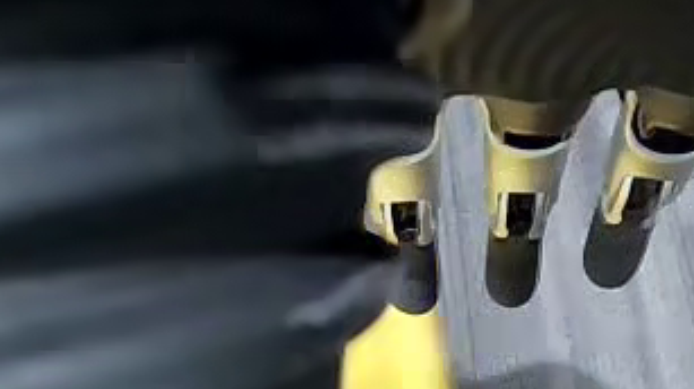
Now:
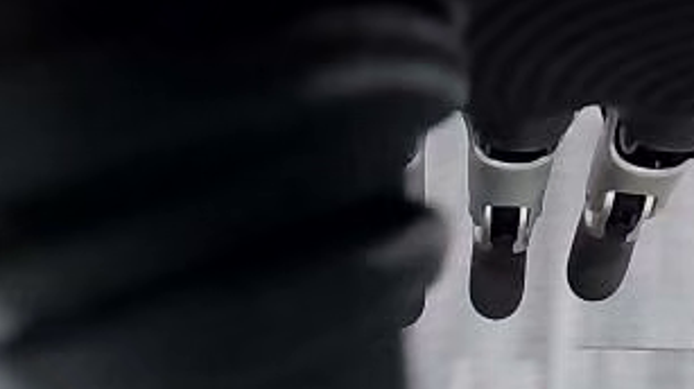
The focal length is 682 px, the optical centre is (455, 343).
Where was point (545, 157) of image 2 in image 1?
on the gripper
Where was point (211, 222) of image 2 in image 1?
on the gripper
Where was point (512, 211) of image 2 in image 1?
on the gripper
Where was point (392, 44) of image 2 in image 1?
on the gripper
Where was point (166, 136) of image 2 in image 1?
on the gripper
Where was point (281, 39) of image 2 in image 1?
on the gripper
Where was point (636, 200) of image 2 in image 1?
on the gripper
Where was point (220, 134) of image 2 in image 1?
on the gripper
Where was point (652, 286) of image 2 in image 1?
out of view
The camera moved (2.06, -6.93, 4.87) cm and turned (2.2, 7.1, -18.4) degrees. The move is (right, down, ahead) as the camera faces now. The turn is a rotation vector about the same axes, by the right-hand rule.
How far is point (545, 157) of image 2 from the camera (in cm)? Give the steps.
Same point in image 1: it moves with the camera, so can't triangulate
Estimated depth ~ 11.7 cm
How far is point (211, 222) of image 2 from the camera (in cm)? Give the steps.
Same point in image 1: it moves with the camera, so can't triangulate
Estimated depth ~ 5.2 cm
